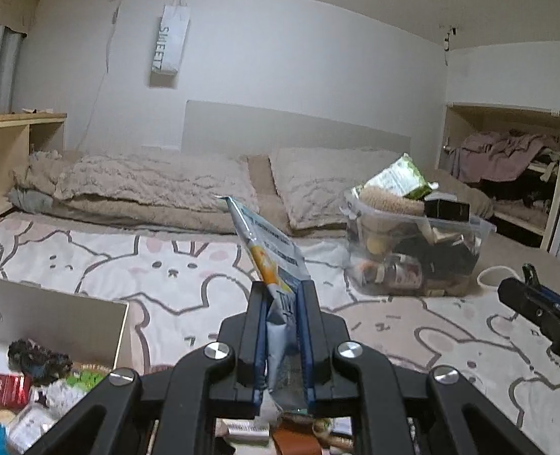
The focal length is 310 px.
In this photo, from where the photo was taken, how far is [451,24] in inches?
42.20

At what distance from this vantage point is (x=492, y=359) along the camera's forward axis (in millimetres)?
449

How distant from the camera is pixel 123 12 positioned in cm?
97.7

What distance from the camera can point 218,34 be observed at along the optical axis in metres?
1.129

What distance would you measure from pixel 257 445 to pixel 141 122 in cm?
126.5

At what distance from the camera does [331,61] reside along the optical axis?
4.252 ft

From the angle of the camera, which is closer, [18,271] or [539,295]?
[539,295]

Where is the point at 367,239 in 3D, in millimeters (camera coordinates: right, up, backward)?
(209, -30, -724)

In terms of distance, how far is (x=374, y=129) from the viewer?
4.820 feet

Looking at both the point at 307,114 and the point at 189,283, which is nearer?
the point at 189,283

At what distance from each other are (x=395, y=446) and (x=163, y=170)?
1.031 m

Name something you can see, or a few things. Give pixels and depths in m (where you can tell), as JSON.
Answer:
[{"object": "clear tub", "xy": [415, 254]}, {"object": "white open box", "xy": [56, 310], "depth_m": 0.328}]

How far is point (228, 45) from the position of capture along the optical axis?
3.805 ft

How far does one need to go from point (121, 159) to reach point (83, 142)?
1.463ft

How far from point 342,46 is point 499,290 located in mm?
1444

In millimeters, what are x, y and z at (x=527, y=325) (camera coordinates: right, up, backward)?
(593, -247, -543)

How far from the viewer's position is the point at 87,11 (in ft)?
3.026
